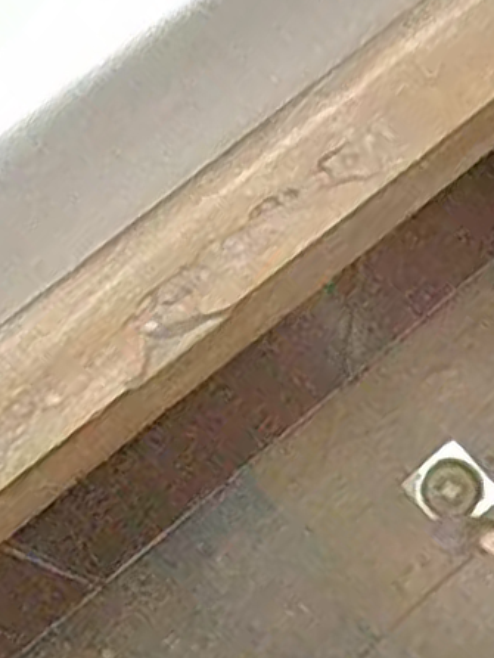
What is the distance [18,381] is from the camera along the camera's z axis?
0.566 meters

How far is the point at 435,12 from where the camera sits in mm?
634

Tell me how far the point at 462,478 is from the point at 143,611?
0.483m

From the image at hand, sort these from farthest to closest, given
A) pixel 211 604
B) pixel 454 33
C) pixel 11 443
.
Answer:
pixel 211 604, pixel 454 33, pixel 11 443

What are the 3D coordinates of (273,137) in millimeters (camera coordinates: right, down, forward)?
(17, -120, 610)

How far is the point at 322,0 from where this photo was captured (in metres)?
0.615

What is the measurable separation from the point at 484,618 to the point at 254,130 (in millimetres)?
894

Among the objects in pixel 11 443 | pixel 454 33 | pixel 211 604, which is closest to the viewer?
pixel 11 443

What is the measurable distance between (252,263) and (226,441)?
78.2 centimetres

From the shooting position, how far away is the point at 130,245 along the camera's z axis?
1.953ft

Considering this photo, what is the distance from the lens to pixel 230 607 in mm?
1299

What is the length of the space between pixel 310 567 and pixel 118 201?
853 millimetres

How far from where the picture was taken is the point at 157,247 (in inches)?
23.37

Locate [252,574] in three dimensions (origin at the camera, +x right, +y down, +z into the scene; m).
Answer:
(0.008, 0.340, 1.314)

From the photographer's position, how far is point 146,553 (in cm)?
131.3

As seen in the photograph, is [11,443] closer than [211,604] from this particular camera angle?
Yes

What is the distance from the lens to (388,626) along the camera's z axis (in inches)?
50.76

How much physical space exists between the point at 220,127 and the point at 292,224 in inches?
3.13

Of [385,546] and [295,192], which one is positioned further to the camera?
[385,546]

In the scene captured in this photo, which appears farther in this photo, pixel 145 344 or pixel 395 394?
pixel 395 394

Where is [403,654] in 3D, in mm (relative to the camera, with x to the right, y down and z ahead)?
(211, 439, 1277)

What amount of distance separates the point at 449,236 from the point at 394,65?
81.1cm

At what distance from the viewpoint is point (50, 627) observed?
129.2 centimetres
